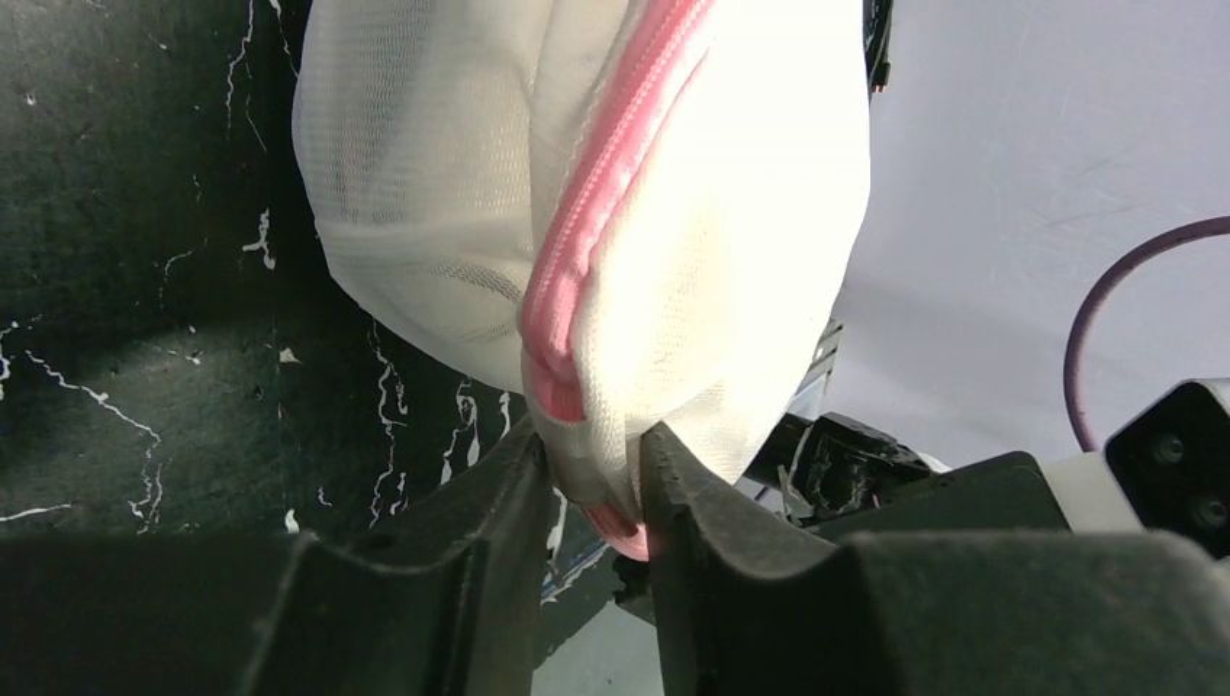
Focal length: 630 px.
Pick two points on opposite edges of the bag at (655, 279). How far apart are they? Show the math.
Real span ~ 13.1 cm
Edge pixels: (335, 279), (840, 279)
Apparent span = 840 - 335 = 505 px
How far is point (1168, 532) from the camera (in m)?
0.17
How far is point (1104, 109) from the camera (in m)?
0.55
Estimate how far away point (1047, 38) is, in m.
0.56
